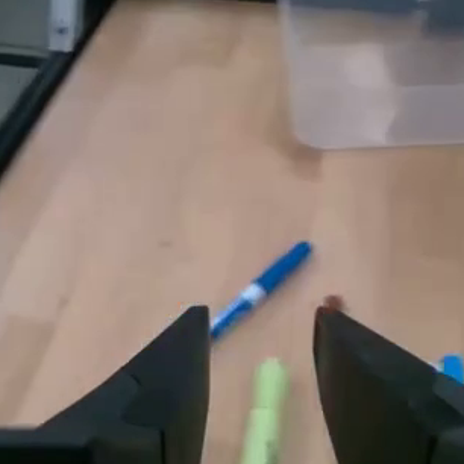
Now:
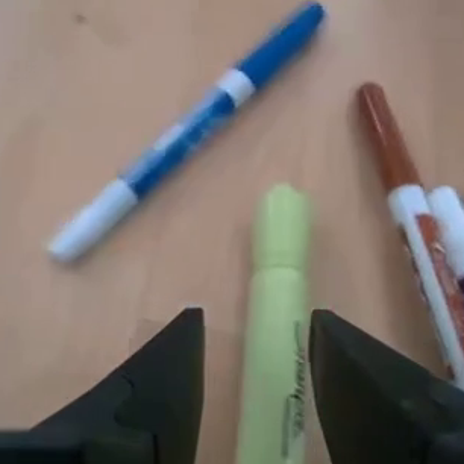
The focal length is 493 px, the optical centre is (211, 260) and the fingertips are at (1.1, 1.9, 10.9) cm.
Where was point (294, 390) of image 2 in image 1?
out of view
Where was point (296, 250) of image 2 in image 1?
[276, 399]
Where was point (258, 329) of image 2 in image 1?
[249, 442]
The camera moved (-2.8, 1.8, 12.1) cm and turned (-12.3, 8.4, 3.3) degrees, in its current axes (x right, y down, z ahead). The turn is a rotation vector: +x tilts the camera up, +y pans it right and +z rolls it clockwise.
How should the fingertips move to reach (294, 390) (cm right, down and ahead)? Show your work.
Match in image 1: out of view, so can't triangulate
Depth by eye: about 13.3 cm
Right of the camera = (x - centre x) * depth / focal length = (294 - 211) * 13.3 / 493 = 2.2 cm
Down from the camera = (y - centre y) * depth / focal length = (390 - 260) * 13.3 / 493 = 3.5 cm
From the fingertips = (right, down, depth) - fingertips = (2.2, 3.5, 13.3) - (1.1, 1.9, 10.9) = (1.1, 1.6, 2.4) cm
If I closed now, would that point be between the fingertips? no
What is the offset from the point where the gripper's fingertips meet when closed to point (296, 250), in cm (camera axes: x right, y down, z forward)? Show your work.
Match in image 1: (276, 399)
Lens distortion: small
Without the rotation = (276, 399) rotated by (12.3, -8.4, -3.3) degrees = (207, 287)
Shift in x = 207 - 296 = -89 px
Pixels from centre = 207 - 211 = -4 px
Depth = (focal length * move right - pixels from centre * move ahead) / shift = (493 * (-2.8) - (-4) * 12.1) / (-89) = (-1380.4 - (-48.4)) / (-89) = -1332 / (-89) = 15.0 cm
Right of the camera = (x - centre x) * depth / focal length = (296 - 211) * 15.0 / 493 = 2.6 cm
Down from the camera = (y - centre y) * depth / focal length = (250 - 260) * 15.0 / 493 = -0.3 cm
From the fingertips = (right, down, depth) - fingertips = (2.6, -0.3, 15.0) - (1.1, 1.9, 10.9) = (1.5, -2.2, 4.1) cm
If I closed now, would that point be between the fingertips? no
